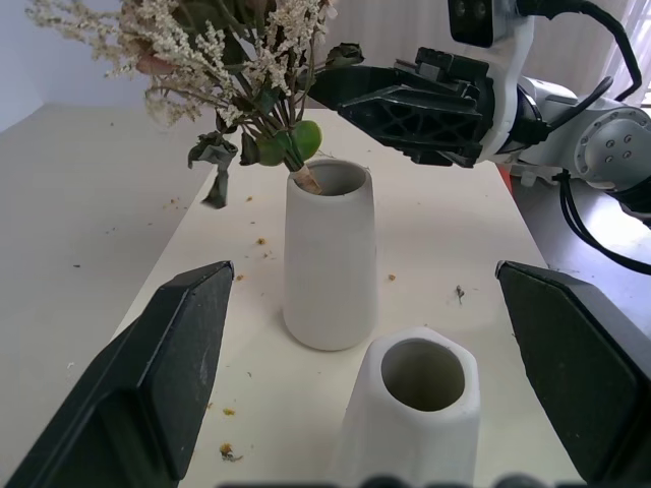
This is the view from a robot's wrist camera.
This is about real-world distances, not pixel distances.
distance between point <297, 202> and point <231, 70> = 3 in
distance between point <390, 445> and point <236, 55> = 8 in
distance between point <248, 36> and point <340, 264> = 6 in
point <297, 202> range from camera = 10 in
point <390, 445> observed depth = 6 in
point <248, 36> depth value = 8 in
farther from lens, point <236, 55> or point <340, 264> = point <340, 264>
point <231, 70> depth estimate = 8 in
